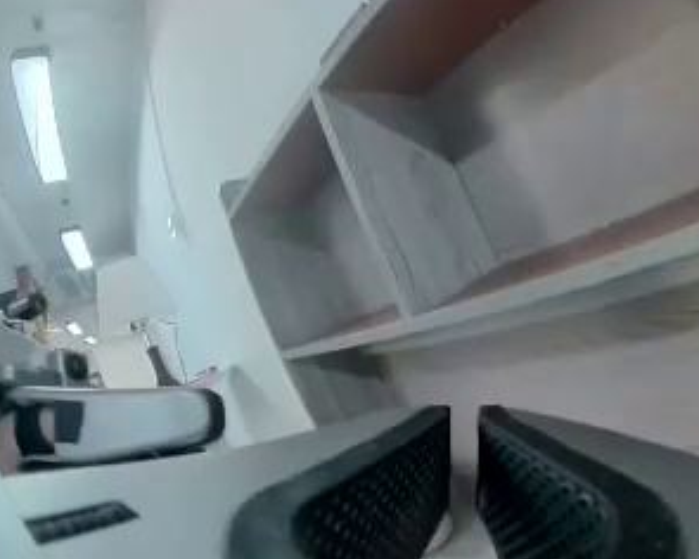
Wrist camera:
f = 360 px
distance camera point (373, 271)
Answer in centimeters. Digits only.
53.3
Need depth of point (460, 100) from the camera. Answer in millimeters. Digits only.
322
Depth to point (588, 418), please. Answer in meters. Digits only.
0.316
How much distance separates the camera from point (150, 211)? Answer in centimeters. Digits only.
221.6
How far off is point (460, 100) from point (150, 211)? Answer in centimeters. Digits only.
233.4
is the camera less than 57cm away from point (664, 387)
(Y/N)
Y
